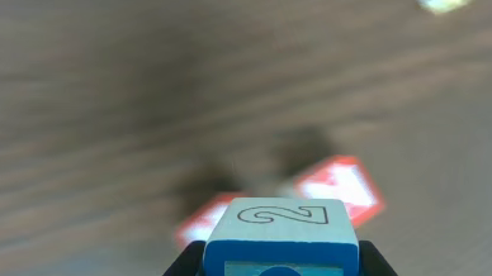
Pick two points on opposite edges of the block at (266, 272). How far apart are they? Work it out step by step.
True size: about 2.9 cm
Opposite edges: (204, 272), (358, 272)
Size in pixels = 358 - 204 = 154 px
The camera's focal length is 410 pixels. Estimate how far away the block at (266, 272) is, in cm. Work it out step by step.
Depth = focal length * true size / size in pixels = 410 * 2.9 / 154 = 7.7 cm
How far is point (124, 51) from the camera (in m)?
0.22
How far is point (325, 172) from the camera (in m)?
0.19
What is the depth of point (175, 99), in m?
0.22
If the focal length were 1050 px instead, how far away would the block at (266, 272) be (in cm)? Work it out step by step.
Depth = focal length * true size / size in pixels = 1050 * 2.9 / 154 = 19.8 cm
